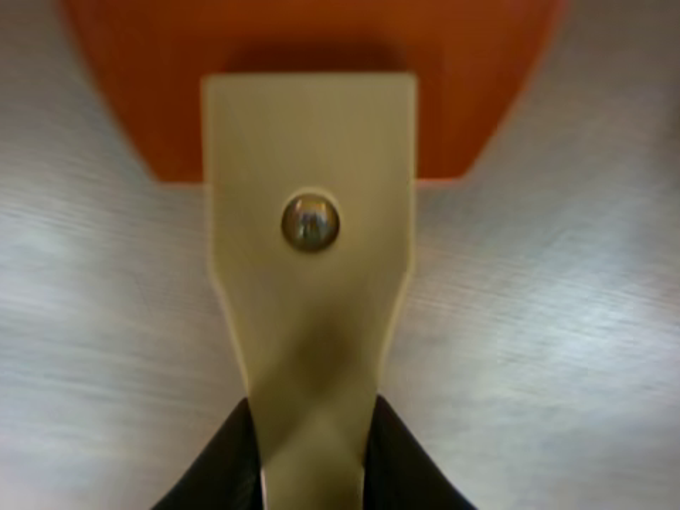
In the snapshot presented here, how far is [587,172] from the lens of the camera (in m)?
0.123

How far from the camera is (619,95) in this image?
114mm

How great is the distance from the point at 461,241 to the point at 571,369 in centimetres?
6.7

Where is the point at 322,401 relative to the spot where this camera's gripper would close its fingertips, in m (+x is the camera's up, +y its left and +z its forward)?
(0.010, -0.003, -0.019)

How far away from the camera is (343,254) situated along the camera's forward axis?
0.069 metres

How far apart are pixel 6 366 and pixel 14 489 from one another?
0.271 feet

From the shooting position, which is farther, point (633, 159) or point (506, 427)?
point (506, 427)

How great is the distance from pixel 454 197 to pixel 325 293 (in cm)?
6.9

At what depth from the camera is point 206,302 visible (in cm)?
14.6

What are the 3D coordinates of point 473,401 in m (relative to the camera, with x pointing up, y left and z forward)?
(-0.053, -0.048, 0.169)

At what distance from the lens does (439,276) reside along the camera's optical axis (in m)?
0.141

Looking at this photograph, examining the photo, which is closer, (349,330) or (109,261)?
(349,330)

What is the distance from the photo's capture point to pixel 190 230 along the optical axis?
0.435ft

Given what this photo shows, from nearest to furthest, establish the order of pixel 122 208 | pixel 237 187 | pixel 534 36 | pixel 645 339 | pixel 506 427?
1. pixel 237 187
2. pixel 534 36
3. pixel 122 208
4. pixel 645 339
5. pixel 506 427

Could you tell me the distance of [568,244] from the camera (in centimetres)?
13.5

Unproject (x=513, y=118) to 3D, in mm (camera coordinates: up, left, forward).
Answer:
(34, -43, 116)

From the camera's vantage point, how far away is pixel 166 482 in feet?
0.647

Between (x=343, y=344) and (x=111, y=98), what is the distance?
8.9 centimetres

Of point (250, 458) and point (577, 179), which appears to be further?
point (577, 179)

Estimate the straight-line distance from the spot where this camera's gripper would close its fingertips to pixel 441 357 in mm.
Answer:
74

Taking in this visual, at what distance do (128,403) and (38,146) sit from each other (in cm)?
10.0

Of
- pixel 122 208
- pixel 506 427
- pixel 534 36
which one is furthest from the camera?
pixel 506 427

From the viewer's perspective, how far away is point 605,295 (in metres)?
0.144

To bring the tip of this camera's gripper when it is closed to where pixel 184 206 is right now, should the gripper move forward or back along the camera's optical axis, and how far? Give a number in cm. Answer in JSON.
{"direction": "forward", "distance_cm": 3.3}

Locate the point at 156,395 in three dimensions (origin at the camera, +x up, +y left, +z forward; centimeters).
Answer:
(-5.3, 6.9, 16.9)

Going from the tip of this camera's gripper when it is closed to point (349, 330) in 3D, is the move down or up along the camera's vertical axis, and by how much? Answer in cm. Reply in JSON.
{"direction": "up", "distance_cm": 2.2}

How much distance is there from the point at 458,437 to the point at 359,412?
120 mm
